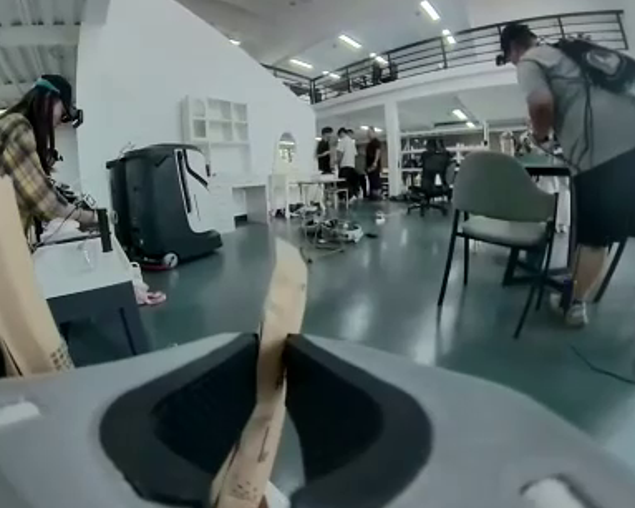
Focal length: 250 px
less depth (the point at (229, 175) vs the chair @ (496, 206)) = chair @ (496, 206)
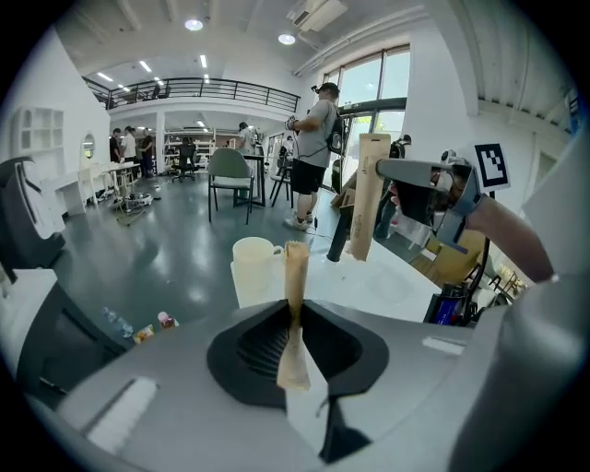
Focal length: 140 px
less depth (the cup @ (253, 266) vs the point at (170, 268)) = cup @ (253, 266)
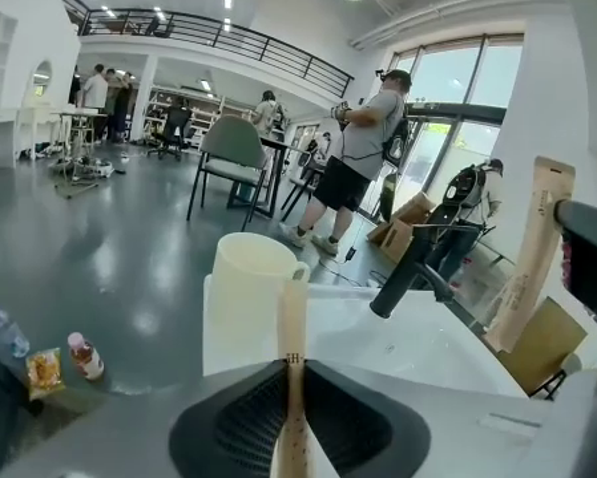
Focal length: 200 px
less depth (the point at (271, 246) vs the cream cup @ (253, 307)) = cream cup @ (253, 307)
